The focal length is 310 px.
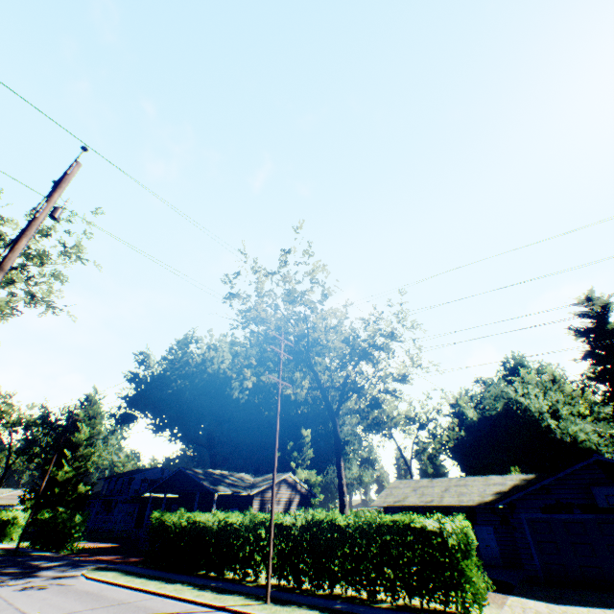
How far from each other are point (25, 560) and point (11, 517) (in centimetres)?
1726

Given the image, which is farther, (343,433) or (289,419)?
(343,433)

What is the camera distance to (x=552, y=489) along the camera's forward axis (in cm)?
1755

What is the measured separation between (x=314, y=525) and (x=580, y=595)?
12207mm

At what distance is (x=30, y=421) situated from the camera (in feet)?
180

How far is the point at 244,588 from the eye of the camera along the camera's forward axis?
556 inches

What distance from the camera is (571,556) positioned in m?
16.0

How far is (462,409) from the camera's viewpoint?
5403cm

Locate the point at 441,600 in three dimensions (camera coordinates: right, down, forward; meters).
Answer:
(4.75, 10.32, 10.81)

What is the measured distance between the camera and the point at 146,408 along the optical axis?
63656mm

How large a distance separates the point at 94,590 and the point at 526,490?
75.0ft

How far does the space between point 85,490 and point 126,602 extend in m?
37.6

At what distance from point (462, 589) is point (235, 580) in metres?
11.7

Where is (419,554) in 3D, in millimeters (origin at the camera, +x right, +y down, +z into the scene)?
(4332, 9493, 11797)

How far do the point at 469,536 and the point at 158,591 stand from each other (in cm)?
1355

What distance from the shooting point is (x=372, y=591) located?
12062 mm

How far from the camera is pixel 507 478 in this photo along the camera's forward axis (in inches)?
1021

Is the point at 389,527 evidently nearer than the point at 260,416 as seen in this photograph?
Yes

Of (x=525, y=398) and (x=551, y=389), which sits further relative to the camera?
(x=551, y=389)

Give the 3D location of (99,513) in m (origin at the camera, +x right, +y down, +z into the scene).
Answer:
(-38.82, 38.64, 57.38)

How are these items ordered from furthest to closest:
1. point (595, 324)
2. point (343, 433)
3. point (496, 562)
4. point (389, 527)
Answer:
point (343, 433)
point (595, 324)
point (496, 562)
point (389, 527)

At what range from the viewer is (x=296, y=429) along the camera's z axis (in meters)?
56.3

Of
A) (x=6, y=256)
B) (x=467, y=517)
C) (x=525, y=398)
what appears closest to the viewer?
(x=6, y=256)
